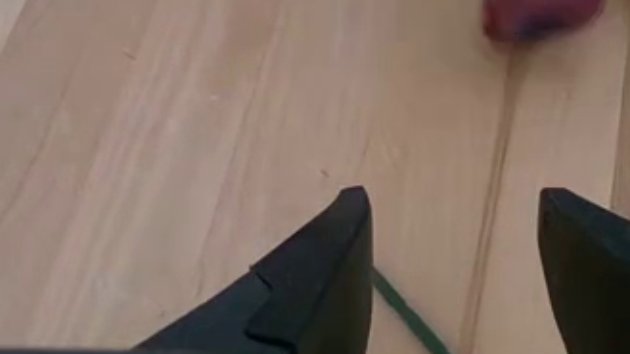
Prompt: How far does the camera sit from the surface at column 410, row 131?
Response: Approximately 23.5cm.

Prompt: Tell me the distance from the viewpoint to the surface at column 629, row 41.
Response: Approximately 24.3cm.

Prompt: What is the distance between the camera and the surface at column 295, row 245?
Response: Approximately 8.4cm.

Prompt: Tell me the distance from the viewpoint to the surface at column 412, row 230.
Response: Approximately 22.7cm.

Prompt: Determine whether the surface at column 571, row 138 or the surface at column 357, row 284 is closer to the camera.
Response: The surface at column 357, row 284.

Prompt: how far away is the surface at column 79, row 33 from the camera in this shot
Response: Approximately 24.6cm.

